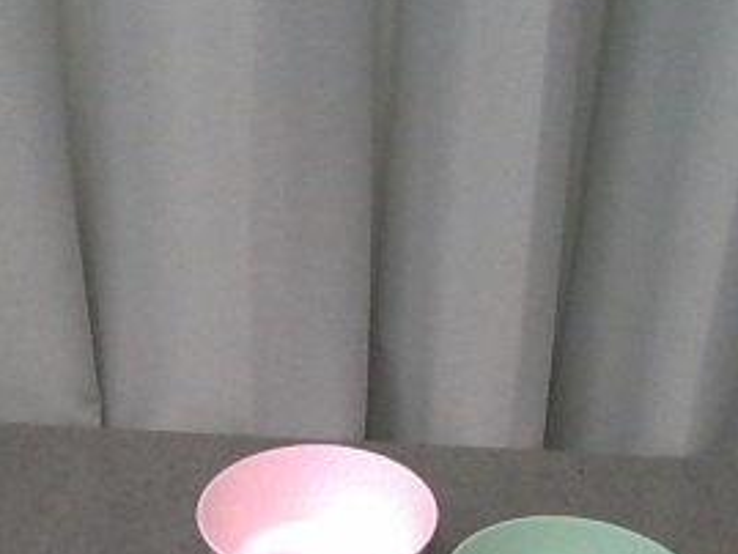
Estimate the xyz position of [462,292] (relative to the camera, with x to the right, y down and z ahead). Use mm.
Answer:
(55, 10, 660)

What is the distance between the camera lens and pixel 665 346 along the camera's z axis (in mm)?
681

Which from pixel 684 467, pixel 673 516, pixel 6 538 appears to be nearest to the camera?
pixel 6 538

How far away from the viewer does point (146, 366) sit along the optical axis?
69.3 centimetres

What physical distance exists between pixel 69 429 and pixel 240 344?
0.133 m

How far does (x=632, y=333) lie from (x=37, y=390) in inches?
14.92

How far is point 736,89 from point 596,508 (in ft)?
0.793

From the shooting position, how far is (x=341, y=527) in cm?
58.1

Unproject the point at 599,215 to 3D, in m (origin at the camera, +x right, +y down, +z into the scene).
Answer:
(0.135, -0.035, 0.667)

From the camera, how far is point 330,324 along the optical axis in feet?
2.180

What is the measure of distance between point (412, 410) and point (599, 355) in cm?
12.2

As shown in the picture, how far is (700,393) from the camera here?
2.228ft

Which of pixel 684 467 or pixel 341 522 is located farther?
pixel 684 467

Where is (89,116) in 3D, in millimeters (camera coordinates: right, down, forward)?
(-159, -90, 631)

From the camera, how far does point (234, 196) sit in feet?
2.060

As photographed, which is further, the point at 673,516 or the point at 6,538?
the point at 673,516

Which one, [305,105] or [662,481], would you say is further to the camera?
[662,481]

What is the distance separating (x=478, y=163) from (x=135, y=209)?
0.200 m

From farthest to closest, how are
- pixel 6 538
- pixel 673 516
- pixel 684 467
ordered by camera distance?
pixel 684 467
pixel 673 516
pixel 6 538

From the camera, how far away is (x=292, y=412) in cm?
68.7

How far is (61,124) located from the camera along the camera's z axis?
2.041ft

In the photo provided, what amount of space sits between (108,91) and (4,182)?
3.06 inches

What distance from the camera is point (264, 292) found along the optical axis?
646 mm
